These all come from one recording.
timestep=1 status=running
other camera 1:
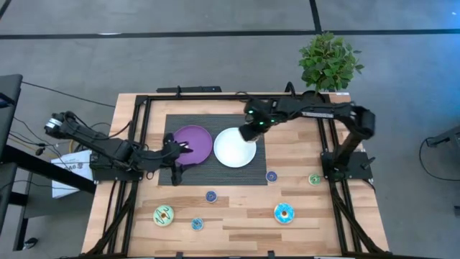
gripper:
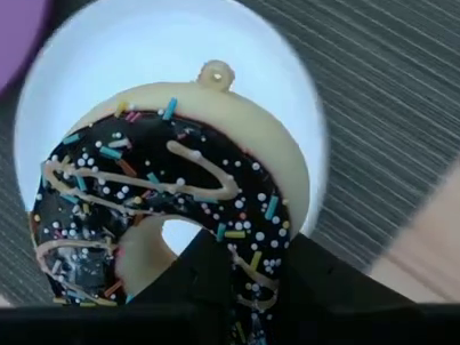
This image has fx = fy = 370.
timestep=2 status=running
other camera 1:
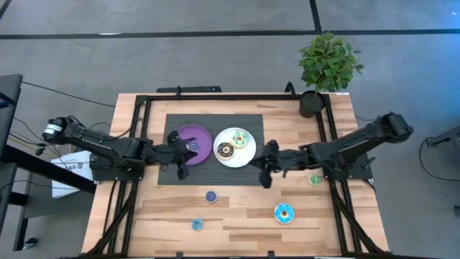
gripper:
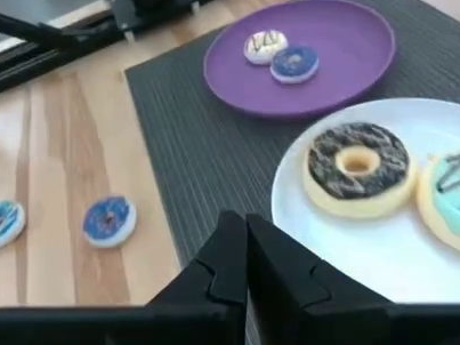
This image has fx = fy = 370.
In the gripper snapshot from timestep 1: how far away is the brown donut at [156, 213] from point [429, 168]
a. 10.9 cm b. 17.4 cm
b
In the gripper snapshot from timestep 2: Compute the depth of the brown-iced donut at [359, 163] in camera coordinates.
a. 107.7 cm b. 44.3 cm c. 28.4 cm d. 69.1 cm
c
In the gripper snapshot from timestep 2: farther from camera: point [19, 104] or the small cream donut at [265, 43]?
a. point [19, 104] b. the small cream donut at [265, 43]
a
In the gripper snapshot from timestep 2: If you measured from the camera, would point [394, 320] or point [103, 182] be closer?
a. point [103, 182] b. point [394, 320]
b
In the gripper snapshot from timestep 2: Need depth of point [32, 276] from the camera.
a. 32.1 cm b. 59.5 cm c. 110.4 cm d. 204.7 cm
a
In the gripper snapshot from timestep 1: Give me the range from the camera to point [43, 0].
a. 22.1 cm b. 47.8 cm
a
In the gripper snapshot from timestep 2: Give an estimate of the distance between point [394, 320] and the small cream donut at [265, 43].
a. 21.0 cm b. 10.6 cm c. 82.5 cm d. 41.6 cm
d
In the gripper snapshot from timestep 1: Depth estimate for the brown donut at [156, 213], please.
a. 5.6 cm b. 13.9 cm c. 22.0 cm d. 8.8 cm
d
